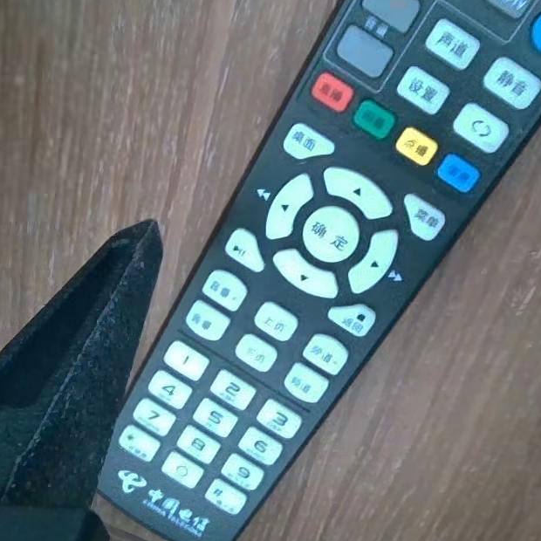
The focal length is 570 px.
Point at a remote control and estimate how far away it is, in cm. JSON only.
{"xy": [468, 23], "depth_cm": 11.2}
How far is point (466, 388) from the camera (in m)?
0.158
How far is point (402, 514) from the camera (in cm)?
17.8
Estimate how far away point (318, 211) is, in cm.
13.0
